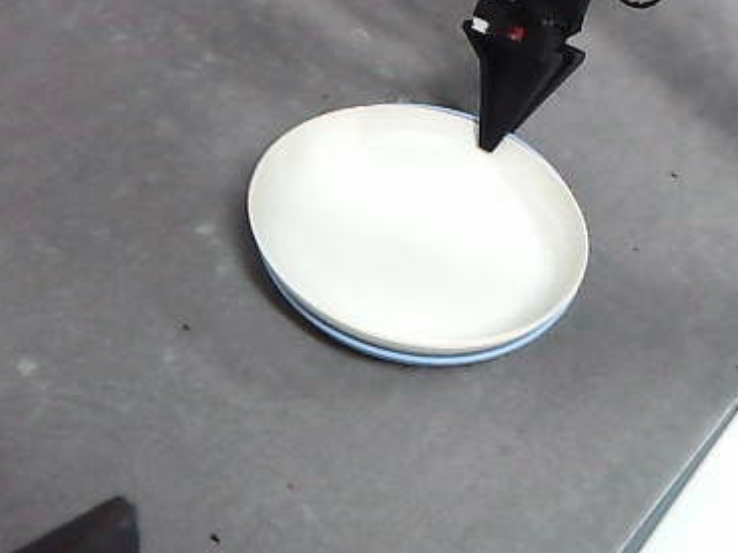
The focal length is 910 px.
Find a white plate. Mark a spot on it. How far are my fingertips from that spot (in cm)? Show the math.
Where the fingertips would meet: at (485, 518), depth ≈ 12.3 cm
White plate: at (430, 243), depth ≈ 55.6 cm
Forward = object depth − fingertip depth = 55.6 − 12.3 = 43.3 cm
Right of the fingertips ≈ -3.0 cm
Down from the fingertips ≈ -6.4 cm
Total distance = √(forward² + right² + down²) = √(43.3² + (-3.0)² + (-6.4)²) = 43.9 cm
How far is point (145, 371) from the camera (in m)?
0.481
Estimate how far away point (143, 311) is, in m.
0.500
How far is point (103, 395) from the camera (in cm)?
46.8
